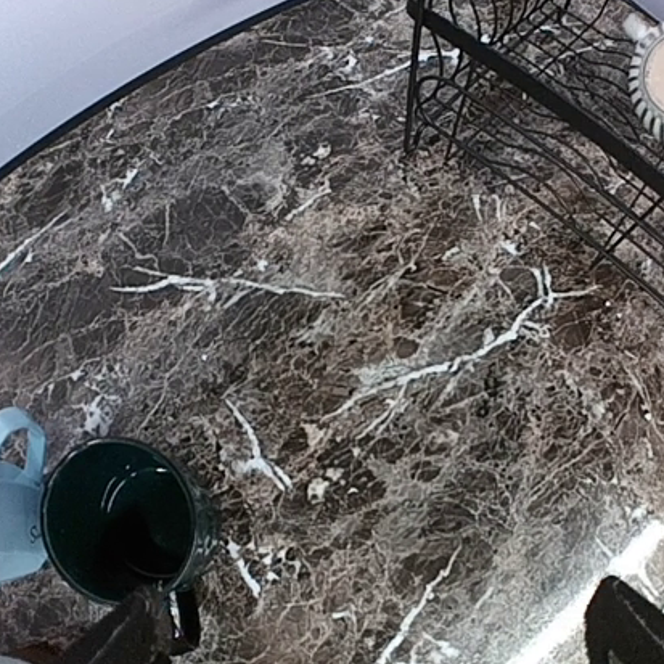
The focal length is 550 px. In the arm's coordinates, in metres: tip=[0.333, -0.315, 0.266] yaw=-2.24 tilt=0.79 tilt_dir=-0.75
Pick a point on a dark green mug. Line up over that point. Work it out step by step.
Dark green mug: pixel (126, 521)
Going straight down, the gripper lands at: (347, 556)
Gap right in the image ≈ -0.143 m
Gap up in the image ≈ 0.016 m
Image right, in the arm's axes = (cos(yaw), sin(yaw)) = (cos(-2.24), sin(-2.24)) = (-0.620, -0.784)
Image up, in the arm's axes = (-sin(yaw), cos(yaw)) = (0.784, -0.620)
Move = gap right × image right + gap up × image up = -0.143 × (-0.620, -0.784) + 0.016 × (0.784, -0.620) = (0.101, 0.102) m
New position = tip + move = (0.333, -0.315) + (0.101, 0.102) = (0.434, -0.213) m
Distance to move = √(0.101² + 0.102²) = 0.144 m
Lined up already (within 0.02 m)? 0.144 ≥ 0.02, so no
